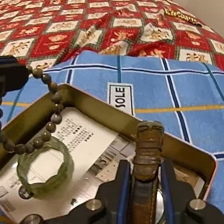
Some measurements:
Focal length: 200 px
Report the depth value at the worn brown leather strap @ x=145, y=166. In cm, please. 11.2 centimetres, roughly.
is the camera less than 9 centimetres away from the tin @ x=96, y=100 No
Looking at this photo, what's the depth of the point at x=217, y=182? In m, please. I'd estimate 0.186 metres.
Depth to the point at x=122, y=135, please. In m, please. Its depth is about 0.235 metres.
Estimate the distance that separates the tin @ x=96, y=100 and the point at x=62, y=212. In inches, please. Estimated: 4.8 inches.
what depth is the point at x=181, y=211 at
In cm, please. The camera is 7.1 centimetres from the point at x=181, y=211.
